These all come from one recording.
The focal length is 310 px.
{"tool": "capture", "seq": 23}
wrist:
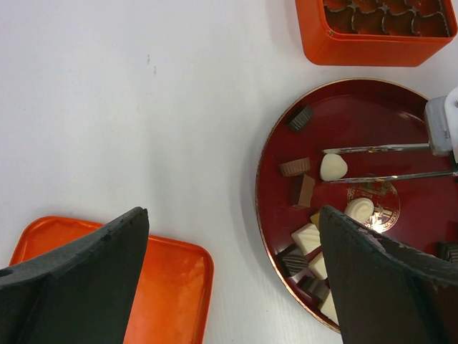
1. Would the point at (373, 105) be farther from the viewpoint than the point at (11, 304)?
yes
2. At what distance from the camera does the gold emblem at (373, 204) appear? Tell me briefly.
About 361 mm.
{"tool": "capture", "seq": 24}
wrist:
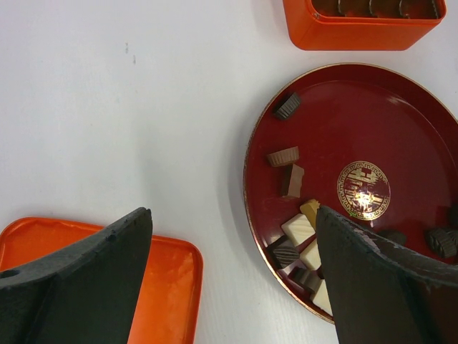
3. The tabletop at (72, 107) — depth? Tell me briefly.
Roughly 321 mm.
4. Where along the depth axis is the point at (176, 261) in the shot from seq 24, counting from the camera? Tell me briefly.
That's 305 mm.
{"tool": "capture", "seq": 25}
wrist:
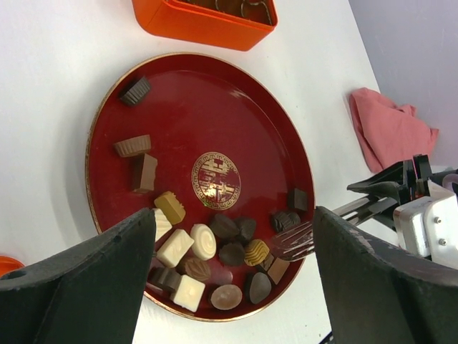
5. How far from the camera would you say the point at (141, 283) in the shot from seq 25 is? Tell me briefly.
Around 125 mm.
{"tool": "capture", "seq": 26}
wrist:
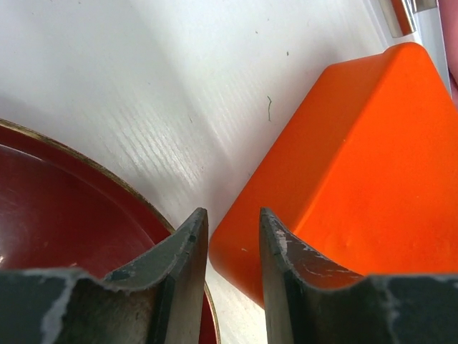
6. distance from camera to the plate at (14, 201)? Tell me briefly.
It's roughly 138 mm from the lens.
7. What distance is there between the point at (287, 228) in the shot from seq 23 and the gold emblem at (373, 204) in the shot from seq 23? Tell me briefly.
I get 114 mm.
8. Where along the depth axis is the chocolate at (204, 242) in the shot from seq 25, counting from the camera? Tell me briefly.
About 326 mm.
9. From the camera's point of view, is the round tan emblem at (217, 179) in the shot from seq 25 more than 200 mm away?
yes
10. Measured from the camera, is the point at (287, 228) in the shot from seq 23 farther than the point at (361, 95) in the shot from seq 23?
no
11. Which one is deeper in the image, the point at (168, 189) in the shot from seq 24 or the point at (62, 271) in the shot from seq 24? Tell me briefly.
Looks like the point at (168, 189) in the shot from seq 24.
